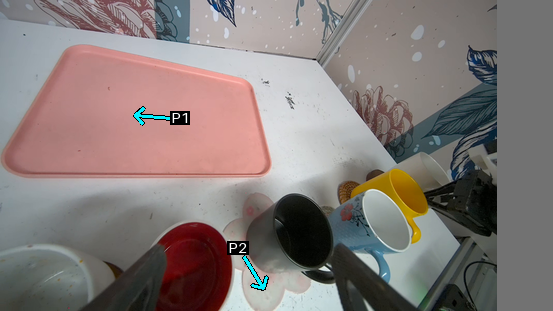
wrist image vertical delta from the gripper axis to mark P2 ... Down by 19 cm
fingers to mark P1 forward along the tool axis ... 25 cm
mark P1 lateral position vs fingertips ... Left by 20 cm
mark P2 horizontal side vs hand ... Right
